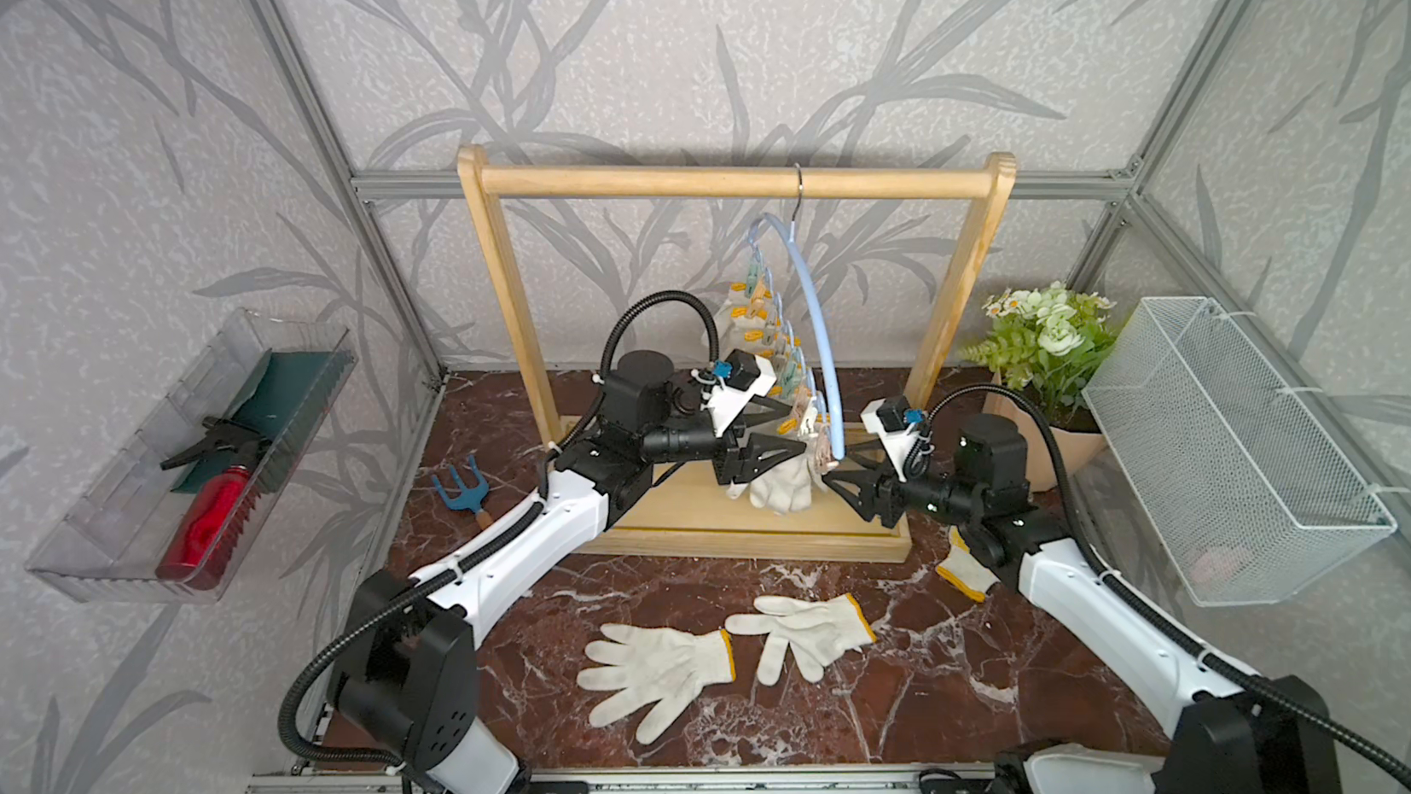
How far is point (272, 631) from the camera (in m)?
0.822
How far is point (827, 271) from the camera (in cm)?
111.9
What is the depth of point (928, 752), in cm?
79.8
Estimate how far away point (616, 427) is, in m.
0.631
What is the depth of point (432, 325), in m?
1.185
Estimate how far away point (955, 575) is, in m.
0.948
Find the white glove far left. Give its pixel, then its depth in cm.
(665, 672), 85.5 cm
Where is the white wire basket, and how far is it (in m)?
(1238, 482), 0.648 m
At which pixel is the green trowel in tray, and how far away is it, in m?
(284, 394), 0.771 m
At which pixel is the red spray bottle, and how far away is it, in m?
(205, 533), 0.601 m
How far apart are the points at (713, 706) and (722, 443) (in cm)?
39.4
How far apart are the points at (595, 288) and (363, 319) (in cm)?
38.4
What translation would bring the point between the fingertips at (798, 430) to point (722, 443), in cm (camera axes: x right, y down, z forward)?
-8.9, 1.3, -5.6
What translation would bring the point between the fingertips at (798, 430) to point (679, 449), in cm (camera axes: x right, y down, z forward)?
-13.4, 1.9, -5.3
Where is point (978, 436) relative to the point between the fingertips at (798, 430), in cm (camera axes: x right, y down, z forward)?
17.1, 0.5, -8.5
